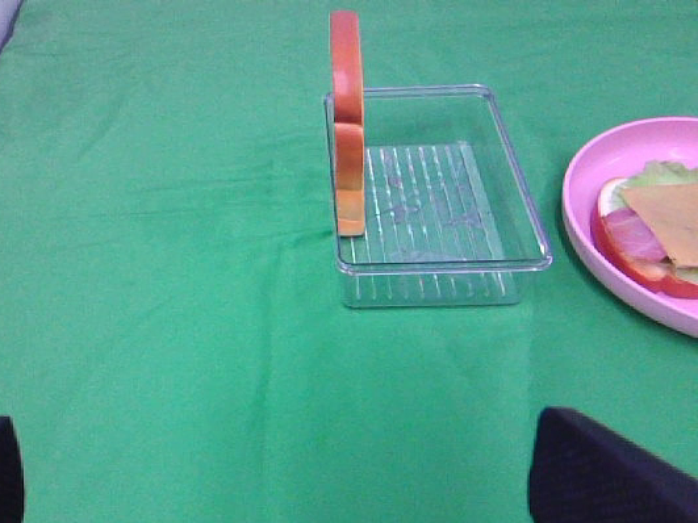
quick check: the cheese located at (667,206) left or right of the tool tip right
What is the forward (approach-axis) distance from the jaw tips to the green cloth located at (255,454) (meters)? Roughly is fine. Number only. 0.22
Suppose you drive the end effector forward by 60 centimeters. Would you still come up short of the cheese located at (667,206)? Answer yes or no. No
